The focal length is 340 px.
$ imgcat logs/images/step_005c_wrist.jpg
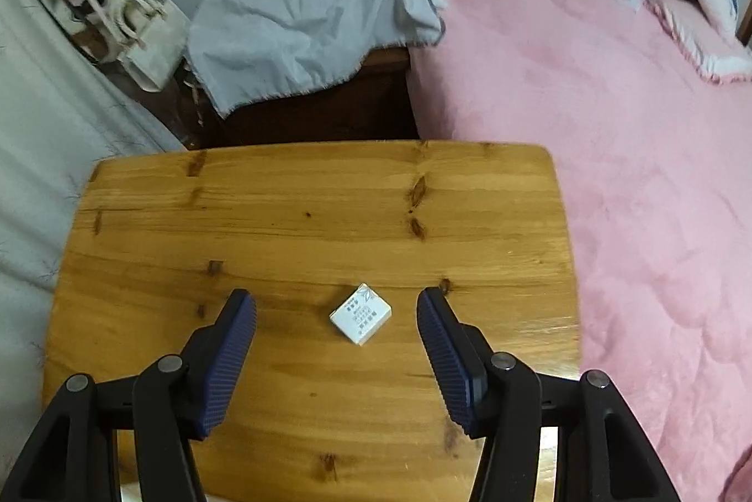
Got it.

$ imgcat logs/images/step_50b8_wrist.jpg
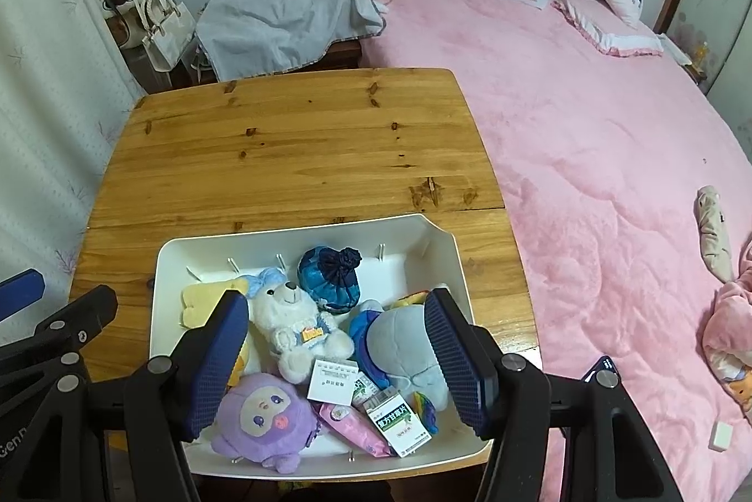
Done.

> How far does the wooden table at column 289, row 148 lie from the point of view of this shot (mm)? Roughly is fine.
About 514 mm.
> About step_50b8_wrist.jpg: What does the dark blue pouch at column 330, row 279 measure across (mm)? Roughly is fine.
About 64 mm, judging by the image.
